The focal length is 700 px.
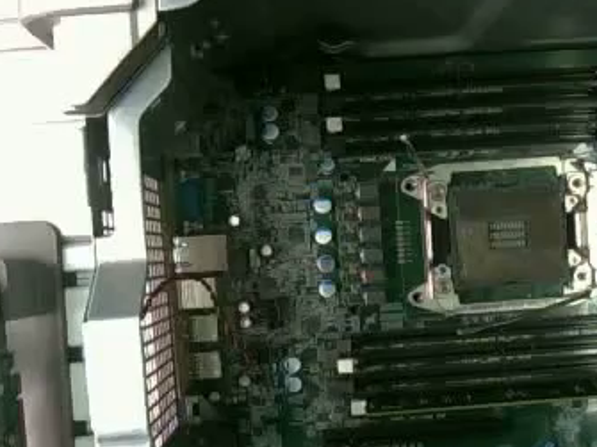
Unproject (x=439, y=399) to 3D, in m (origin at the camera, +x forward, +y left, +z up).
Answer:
(0.342, -0.070, -0.088)

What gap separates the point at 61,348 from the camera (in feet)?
1.209

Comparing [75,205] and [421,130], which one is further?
[75,205]

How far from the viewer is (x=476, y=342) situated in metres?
0.345

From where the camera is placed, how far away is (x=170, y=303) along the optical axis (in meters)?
0.310

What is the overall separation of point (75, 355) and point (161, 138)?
0.163m

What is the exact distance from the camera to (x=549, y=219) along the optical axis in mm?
346

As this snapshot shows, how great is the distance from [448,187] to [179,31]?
0.552ft

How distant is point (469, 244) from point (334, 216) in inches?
2.71

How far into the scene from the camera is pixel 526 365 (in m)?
0.342

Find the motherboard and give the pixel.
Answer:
[294,298]

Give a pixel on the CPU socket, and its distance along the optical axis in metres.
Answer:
[501, 235], 0.346 metres

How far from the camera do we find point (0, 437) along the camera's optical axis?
0.325 metres

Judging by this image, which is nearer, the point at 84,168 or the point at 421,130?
the point at 84,168

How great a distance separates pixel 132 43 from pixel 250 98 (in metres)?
0.148

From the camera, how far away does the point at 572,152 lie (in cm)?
34.7

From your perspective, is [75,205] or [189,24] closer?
[189,24]

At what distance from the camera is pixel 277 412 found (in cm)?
34.8

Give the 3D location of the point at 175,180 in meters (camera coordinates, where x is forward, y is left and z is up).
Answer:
(0.342, 0.059, 0.020)
